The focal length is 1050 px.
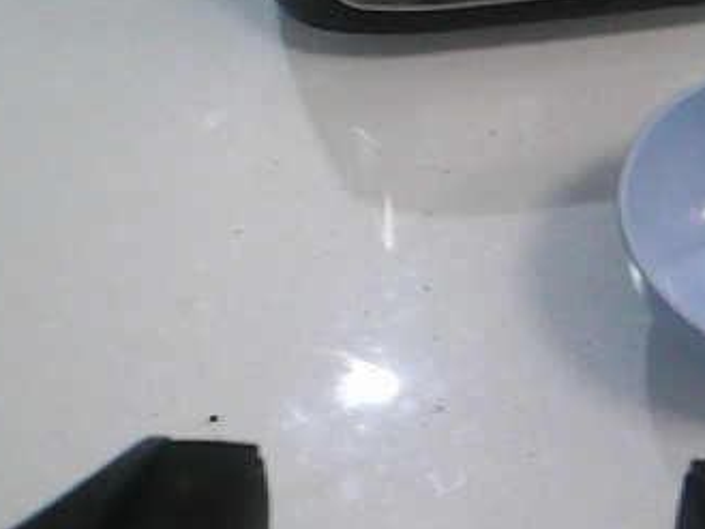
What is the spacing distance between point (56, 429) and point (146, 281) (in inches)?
2.59

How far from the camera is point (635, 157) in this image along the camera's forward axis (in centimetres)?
34.7

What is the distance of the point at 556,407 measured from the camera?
1.165 ft

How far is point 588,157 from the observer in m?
0.423

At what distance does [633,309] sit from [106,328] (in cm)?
19.4

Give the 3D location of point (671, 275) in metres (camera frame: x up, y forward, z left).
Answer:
(-0.004, 0.380, -0.118)

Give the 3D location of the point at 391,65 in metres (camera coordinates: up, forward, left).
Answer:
(0.089, 0.472, -0.017)

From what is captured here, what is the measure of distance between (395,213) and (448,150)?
39 millimetres

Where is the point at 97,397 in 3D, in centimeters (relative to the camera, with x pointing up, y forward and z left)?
(-4.7, 38.5, 8.9)

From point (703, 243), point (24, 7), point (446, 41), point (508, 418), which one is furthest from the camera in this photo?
point (24, 7)

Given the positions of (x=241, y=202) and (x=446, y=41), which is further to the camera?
(x=446, y=41)

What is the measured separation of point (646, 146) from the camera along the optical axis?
0.352 m

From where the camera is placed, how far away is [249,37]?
49.5 centimetres

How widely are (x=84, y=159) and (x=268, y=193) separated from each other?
8.3 centimetres

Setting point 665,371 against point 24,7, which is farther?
point 24,7

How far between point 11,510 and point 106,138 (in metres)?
0.170

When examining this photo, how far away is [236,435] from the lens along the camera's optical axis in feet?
1.203

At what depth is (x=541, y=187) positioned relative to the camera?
41.7 centimetres

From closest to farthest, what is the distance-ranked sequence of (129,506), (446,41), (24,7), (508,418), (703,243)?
1. (129,506)
2. (508,418)
3. (703,243)
4. (446,41)
5. (24,7)

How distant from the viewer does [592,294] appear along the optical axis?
0.382 metres

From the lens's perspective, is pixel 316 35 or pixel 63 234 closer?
pixel 63 234

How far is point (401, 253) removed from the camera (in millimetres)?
405

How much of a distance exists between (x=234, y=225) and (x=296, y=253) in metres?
0.030
